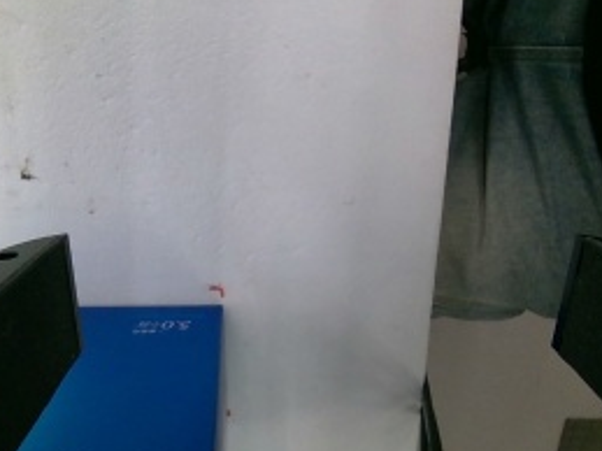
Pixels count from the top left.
Q1. does the box at pixel column 131, row 417 exceed 17 inches in distance from the camera
A1. no

Q2. What is the depth value of the spot at pixel column 454, row 363?
A2. 44.2 inches

Q3. distance from camera to the spot at pixel column 319, row 54?
A3. 11.7 inches

Q4. From the spot at pixel column 319, row 54, how far is the box at pixel column 131, row 417?
A4. 8.6 inches

Q5. How far back from the lens is the spot at pixel column 301, row 282?
A5. 13.1 inches

